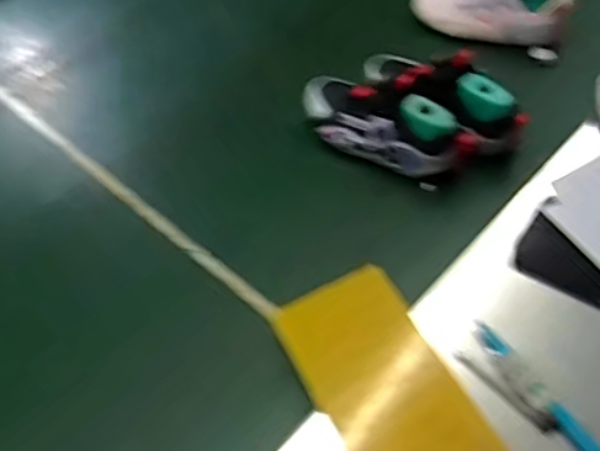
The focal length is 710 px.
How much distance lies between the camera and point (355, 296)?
585 mm

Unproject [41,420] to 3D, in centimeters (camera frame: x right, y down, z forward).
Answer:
(-25.6, 19.3, 74.4)

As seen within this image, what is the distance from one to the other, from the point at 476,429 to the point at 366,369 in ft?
0.305

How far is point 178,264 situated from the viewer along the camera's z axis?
77.6 centimetres

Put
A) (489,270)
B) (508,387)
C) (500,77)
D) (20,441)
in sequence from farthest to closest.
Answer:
1. (500,77)
2. (20,441)
3. (489,270)
4. (508,387)

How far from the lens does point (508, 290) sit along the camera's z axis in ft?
2.016

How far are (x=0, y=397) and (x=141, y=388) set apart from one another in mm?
134

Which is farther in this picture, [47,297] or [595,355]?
[47,297]

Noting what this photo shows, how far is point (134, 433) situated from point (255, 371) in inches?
5.35

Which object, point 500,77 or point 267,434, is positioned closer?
point 267,434

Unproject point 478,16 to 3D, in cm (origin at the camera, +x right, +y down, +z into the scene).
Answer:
(21.0, -24.5, 81.1)

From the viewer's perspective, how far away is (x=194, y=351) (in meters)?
0.780

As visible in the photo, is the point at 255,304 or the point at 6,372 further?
the point at 6,372

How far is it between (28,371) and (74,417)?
0.213 feet

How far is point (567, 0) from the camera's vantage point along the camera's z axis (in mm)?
784

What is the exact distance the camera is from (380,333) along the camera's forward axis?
1.893 feet

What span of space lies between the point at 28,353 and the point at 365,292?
373 mm

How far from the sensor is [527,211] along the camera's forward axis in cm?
64.0

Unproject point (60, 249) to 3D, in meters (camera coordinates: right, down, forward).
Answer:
(-0.247, 0.023, 0.759)

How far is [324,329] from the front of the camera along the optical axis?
57.3cm

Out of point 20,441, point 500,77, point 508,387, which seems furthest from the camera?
point 500,77

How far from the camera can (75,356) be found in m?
0.761

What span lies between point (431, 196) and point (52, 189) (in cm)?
39.6
